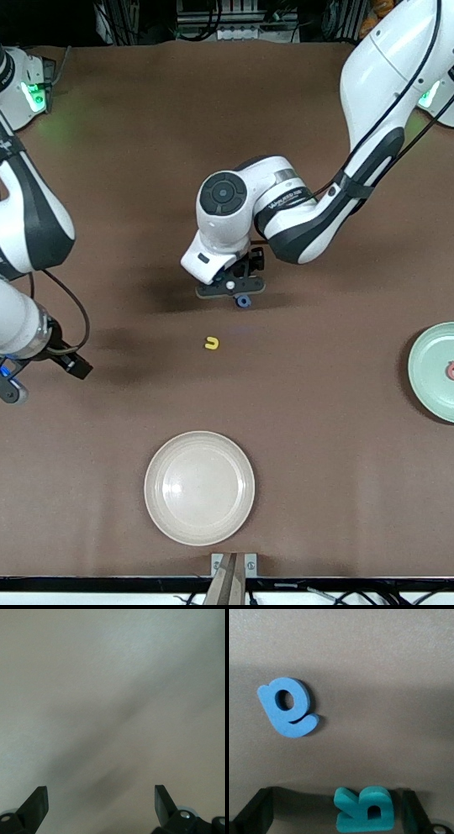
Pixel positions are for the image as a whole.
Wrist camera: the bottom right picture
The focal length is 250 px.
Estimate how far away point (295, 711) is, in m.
0.130
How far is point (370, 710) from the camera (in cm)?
13.6
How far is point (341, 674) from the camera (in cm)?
13.2
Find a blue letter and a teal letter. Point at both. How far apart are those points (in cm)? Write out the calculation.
Blue letter: at (288, 706), depth: about 13.5 cm
Teal letter: at (366, 809), depth: about 14.0 cm
Difference across the image: about 7.2 cm
Depth difference = 14.0 - 13.5 = 0.5 cm
Straight-line distance = sqrt(difference across the image^2 + depth difference^2) = sqrt(7.2^2 + 0.5^2) = 7.2 cm
